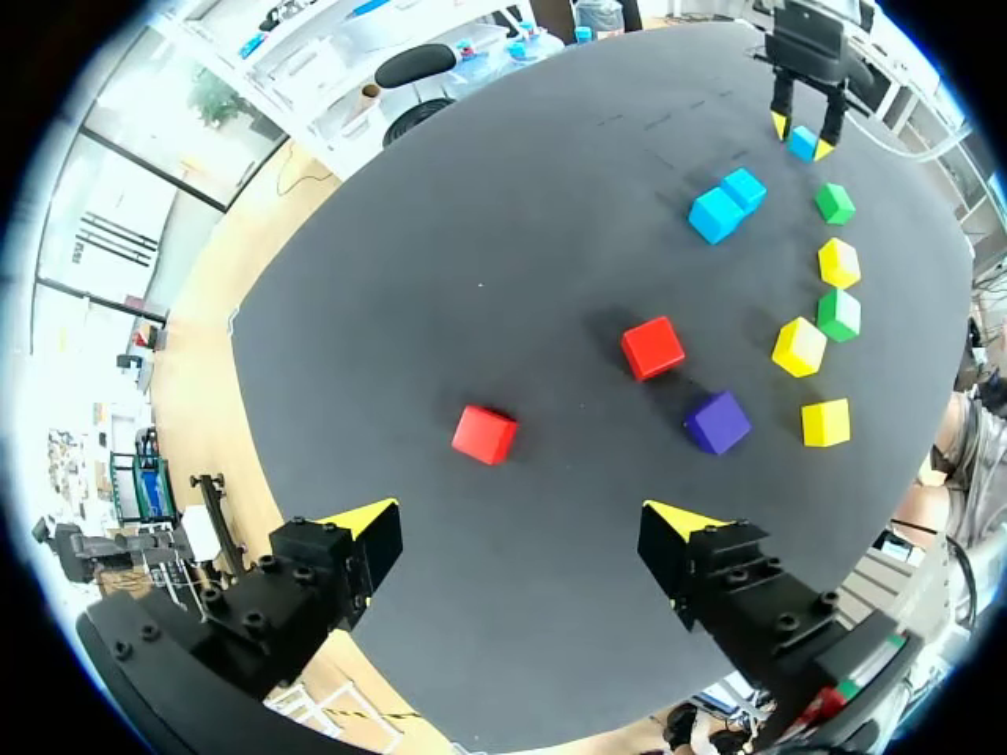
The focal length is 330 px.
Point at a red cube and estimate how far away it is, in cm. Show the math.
Location: (483, 434)
Endpoints: (475, 460), (493, 413)
Apparent size = √((493 − 475)² + (460 − 413)²) = 50 px
Physical size ≈ 3.3 cm
Depth = focal length × physical size ÷ apparent size = 330 × 3.3 ÷ 50 = 21.8 cm
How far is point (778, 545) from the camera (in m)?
0.174
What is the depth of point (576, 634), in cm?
20.2
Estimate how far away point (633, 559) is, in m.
0.203
